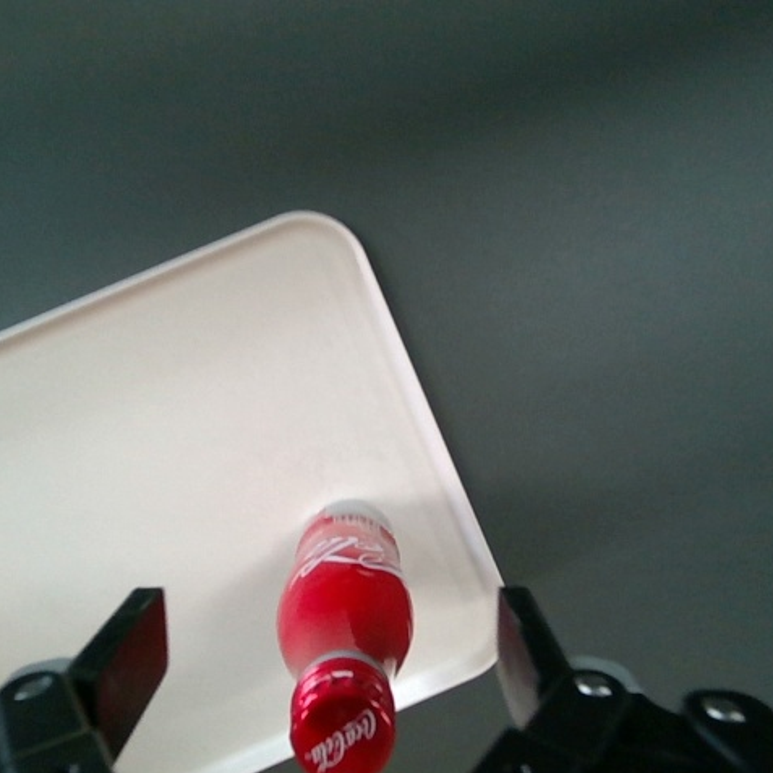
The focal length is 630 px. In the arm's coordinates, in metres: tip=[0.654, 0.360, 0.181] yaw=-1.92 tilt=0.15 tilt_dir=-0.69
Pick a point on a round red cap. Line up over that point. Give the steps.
Round red cap: pixel (344, 712)
Where the gripper would land: (331, 492)
Gap right in the picture ≈ 0.004 m
Gap up in the picture ≈ -0.035 m
Picture right, in the arm's axes = (cos(yaw), sin(yaw)) = (cos(-1.92), sin(-1.92)) = (-0.342, -0.940)
Picture up, in the arm's axes = (-sin(yaw), cos(yaw)) = (0.940, -0.342)
Move = gap right × picture right + gap up × picture up = 0.004 × (-0.342, -0.940) + (-0.035) × (0.940, -0.342) = (-0.034, 0.008) m
Target = tip + move = (0.654, 0.360) + (-0.034, 0.008) = (0.620, 0.368) m
Length of the move = √((-0.034)² + 0.008²) = 0.035 m
Lined up before the move (within 0.02 m)? 0.035 ≥ 0.02, so no
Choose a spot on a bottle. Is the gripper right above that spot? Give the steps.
Bottle: pixel (344, 611)
Where the gripper would land: (331, 492)
Gap right in the picture ≈ 0.005 m
Gap up in the picture ≈ -0.022 m
Picture right, in the arm's axes = (cos(yaw), sin(yaw)) = (cos(-1.92), sin(-1.92)) = (-0.342, -0.940)
Picture up, in the arm's axes = (-sin(yaw), cos(yaw)) = (0.940, -0.342)
Move = gap right × picture right + gap up × picture up = 0.005 × (-0.342, -0.940) + (-0.022) × (0.940, -0.342) = (-0.022, 0.003) m
Target = tip + move = (0.654, 0.360) + (-0.022, 0.003) = (0.632, 0.363) m
Length of the move = √((-0.022)² + 0.003²) = 0.022 m
Lined up (within 0.02 m)? 0.022 ≥ 0.02, so no
